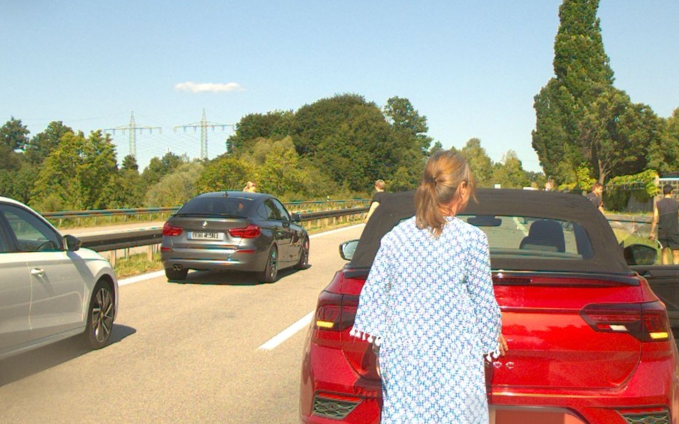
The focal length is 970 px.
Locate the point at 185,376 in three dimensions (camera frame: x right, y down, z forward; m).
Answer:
(-1.28, 1.30, 8.08)

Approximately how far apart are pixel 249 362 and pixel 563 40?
180ft

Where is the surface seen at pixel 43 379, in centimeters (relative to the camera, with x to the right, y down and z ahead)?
(-237, 128, 782)

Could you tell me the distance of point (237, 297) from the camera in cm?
1390

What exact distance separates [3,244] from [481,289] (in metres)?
5.05

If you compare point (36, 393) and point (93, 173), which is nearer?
point (36, 393)

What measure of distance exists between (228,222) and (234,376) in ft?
24.9

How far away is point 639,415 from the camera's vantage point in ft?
13.0

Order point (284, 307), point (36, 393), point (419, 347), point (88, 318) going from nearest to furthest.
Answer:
point (419, 347) < point (36, 393) < point (88, 318) < point (284, 307)

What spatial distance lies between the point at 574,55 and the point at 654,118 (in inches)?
494

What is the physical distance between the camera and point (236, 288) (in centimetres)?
1515

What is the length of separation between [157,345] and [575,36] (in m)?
54.2

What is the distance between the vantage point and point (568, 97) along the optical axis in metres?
59.6

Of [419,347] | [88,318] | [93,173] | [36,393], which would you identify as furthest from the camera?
[93,173]

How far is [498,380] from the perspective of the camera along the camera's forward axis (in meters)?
4.05

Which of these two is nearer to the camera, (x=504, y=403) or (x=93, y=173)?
(x=504, y=403)

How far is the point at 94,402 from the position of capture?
6982 millimetres

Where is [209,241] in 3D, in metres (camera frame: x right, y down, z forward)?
(-2.08, 0.45, 15.48)

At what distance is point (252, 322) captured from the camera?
37.2 ft

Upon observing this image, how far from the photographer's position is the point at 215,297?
13886mm

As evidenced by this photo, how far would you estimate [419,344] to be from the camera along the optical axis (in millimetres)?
3535

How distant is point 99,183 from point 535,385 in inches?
2818

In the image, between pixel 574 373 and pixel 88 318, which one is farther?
pixel 88 318
